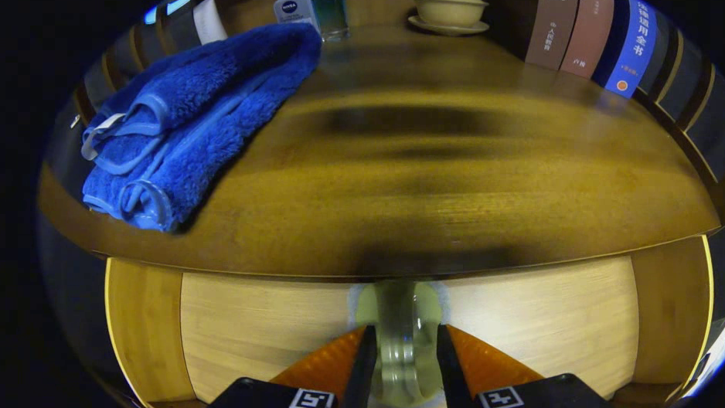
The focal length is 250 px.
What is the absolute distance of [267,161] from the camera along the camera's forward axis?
123 mm

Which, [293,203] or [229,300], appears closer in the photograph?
[293,203]

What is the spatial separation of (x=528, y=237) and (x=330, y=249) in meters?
0.074

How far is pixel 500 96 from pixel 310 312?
0.228 m

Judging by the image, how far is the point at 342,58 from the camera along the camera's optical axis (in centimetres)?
18.1

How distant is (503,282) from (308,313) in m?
0.163

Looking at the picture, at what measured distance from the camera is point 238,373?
0.167 m

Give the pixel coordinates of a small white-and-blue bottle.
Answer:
[295,5]

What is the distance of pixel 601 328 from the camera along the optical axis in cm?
12.2

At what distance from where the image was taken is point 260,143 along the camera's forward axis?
13.3 cm

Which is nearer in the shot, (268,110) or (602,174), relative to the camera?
(602,174)

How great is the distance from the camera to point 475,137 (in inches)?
4.29

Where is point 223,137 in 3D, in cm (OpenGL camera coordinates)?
(-7.3, 4.1, -11.3)

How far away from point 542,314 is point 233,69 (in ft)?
0.963

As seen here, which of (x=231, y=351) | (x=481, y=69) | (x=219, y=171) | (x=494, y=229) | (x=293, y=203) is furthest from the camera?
(x=231, y=351)

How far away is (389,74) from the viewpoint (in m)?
0.153

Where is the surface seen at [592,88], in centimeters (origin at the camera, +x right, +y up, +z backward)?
(19.3, 13.1, -13.0)

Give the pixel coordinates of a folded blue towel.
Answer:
(192, 120)

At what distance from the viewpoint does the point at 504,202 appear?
0.289ft
